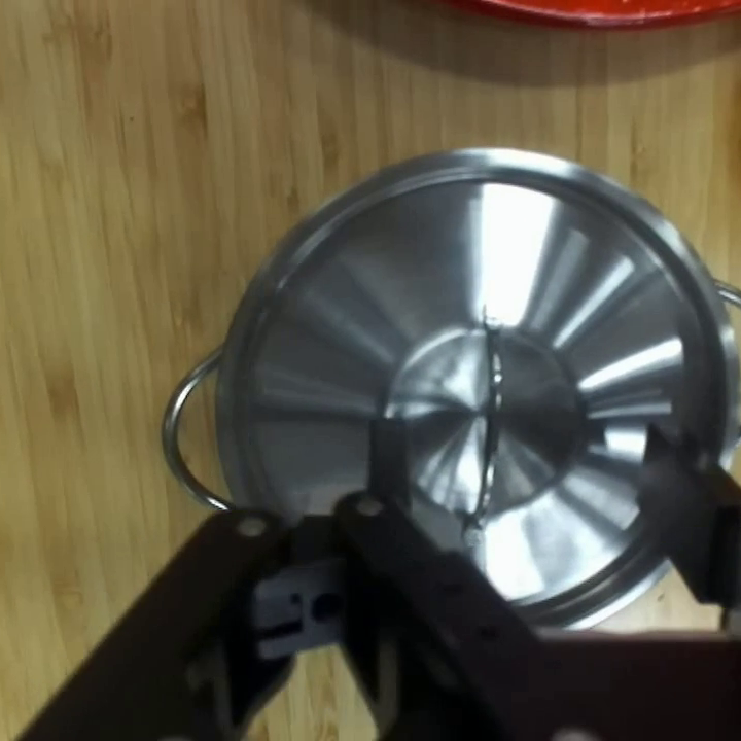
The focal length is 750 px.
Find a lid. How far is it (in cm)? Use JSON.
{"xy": [485, 305], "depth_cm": 16.1}
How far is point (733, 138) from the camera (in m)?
0.217
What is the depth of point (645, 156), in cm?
21.8
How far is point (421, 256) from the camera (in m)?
0.160
